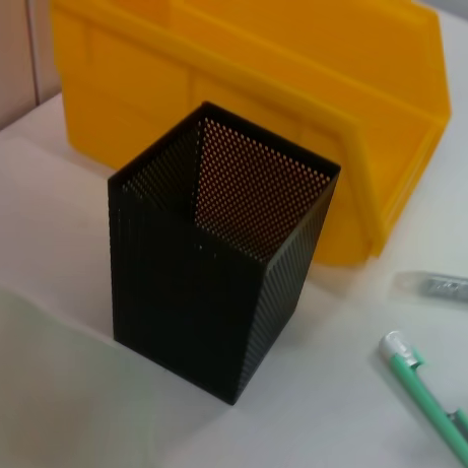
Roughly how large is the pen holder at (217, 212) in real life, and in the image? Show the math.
True size ≈ 12.7 cm
Edge pixels: (145, 356), (260, 128)
Apparent size = √((260 - 145)² + (356 - 128)²) = 255 px
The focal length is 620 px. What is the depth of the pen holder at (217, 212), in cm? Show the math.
Depth = focal length × true size / apparent size = 620 × 12.7 / 255 = 30.9 cm
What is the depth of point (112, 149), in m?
0.386
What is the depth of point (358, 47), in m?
0.401
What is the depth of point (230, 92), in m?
0.305
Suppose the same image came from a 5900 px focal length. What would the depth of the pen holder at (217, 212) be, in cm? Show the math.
Depth = focal length × true size / apparent size = 5900 × 12.7 / 255 = 293.8 cm
